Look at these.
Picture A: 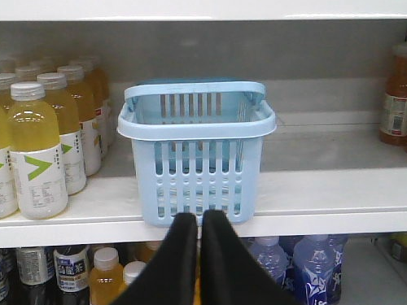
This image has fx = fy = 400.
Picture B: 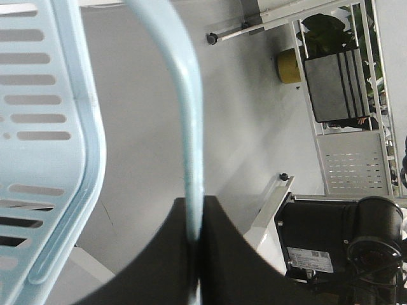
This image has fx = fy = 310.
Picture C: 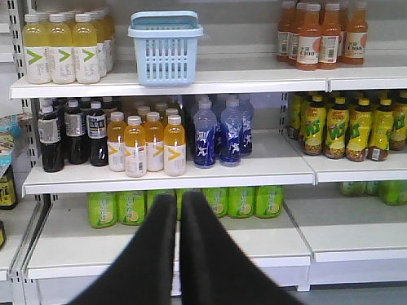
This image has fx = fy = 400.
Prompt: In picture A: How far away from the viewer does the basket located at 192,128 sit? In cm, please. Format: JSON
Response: {"answer_cm": 46.3}

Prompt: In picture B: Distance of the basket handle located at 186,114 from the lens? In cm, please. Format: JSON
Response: {"answer_cm": 9.2}

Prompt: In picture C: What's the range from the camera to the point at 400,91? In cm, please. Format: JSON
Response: {"answer_cm": 139.7}

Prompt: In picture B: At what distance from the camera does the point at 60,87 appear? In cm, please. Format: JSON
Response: {"answer_cm": 24.9}

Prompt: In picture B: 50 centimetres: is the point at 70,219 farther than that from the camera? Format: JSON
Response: {"answer": false}

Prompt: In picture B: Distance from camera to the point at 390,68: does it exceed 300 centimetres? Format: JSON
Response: {"answer": false}

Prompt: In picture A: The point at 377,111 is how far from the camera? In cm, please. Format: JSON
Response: {"answer_cm": 89.6}

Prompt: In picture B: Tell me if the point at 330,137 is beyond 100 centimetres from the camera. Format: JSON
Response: {"answer": true}

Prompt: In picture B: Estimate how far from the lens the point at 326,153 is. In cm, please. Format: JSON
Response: {"answer_cm": 205.6}

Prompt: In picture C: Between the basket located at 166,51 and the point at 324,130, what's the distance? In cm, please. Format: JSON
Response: {"answer_cm": 58.2}

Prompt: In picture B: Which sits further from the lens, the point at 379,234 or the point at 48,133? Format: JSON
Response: {"answer": "point at 379,234"}

